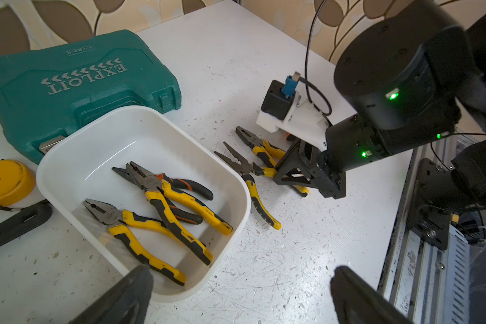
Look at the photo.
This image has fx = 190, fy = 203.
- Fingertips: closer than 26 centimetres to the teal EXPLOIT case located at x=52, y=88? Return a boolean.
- false
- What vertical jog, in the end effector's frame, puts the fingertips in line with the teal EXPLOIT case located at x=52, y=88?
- 5.9 centimetres up
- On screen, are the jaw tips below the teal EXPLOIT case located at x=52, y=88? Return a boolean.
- true
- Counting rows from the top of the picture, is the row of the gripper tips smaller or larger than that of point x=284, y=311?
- smaller
